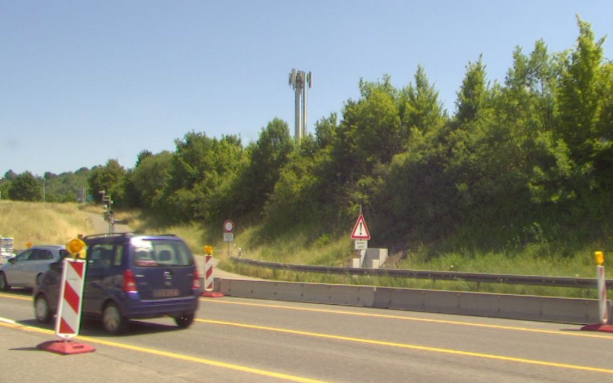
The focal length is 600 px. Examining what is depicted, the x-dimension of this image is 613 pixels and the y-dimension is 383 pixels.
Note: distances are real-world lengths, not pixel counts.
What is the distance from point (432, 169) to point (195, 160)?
2127 inches

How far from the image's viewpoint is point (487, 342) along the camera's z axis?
31.7 ft

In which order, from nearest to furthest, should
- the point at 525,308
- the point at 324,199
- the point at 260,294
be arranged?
1. the point at 525,308
2. the point at 260,294
3. the point at 324,199

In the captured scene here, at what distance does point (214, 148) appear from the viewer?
3126 inches

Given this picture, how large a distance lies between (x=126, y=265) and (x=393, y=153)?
2856 centimetres

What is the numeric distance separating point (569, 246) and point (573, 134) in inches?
286

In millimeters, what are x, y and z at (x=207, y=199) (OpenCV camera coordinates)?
(-11191, 958, 70514)

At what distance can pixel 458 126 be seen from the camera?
31.3 m

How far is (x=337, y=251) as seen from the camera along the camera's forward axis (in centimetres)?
3208

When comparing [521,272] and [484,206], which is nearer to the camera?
[521,272]

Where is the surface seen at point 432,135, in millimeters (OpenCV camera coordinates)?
(6765, -2907, 31509)

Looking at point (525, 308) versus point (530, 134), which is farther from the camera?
point (530, 134)

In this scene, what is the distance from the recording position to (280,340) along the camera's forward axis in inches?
382

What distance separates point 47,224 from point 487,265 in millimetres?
58385

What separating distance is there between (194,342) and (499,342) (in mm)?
4934

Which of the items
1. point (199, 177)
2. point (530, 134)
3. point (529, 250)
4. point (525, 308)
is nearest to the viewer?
point (525, 308)

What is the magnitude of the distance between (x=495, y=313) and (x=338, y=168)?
29958mm

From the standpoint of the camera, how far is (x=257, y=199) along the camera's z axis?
2382 inches

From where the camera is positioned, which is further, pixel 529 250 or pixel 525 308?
pixel 529 250

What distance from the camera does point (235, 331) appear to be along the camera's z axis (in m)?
10.6

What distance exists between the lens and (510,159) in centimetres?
2808

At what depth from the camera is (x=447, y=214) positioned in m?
29.5

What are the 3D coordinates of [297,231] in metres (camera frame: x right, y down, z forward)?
(-0.58, 2.89, 44.68)
